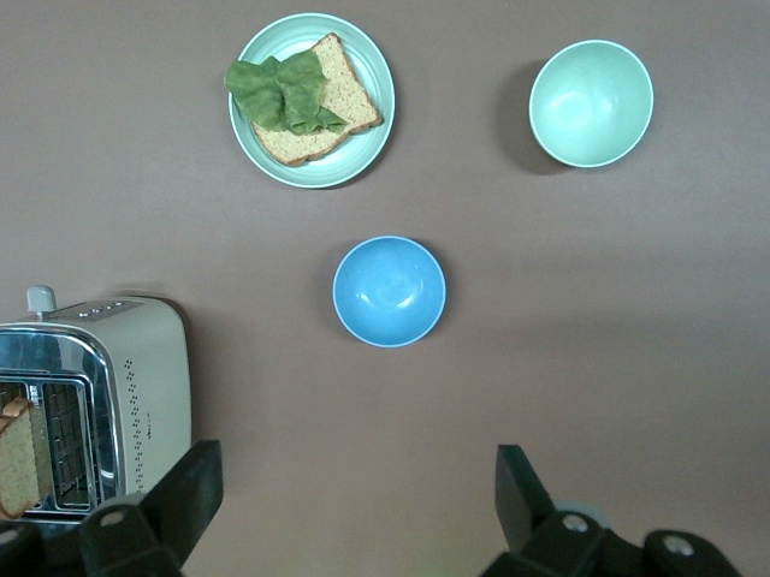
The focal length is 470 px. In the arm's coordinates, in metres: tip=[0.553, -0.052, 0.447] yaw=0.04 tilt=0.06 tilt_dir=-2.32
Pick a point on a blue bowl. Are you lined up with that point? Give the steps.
Blue bowl: at (389, 291)
Going straight down, the gripper lands at: (396, 297)
Offset right in the image ~ -0.009 m
Offset up in the image ~ 0.008 m
Image right, in the arm's axes = (cos(yaw), sin(yaw)) = (cos(0.04), sin(0.04)) = (0.999, 0.040)
Image up, in the arm's axes = (-sin(yaw), cos(yaw)) = (-0.040, 0.999)
Move = offset right * image right + offset up * image up = -0.009 * (0.999, 0.040) + 0.008 * (-0.040, 0.999) = (-0.009, 0.008) m
Target = tip + move = (0.553, -0.052) + (-0.009, 0.008) = (0.544, -0.044) m
Length of the move = sqrt((-0.009)**2 + 0.008**2) = 0.012 m
Lined up (within 0.02 m)? 0.012 < 0.02, so yes
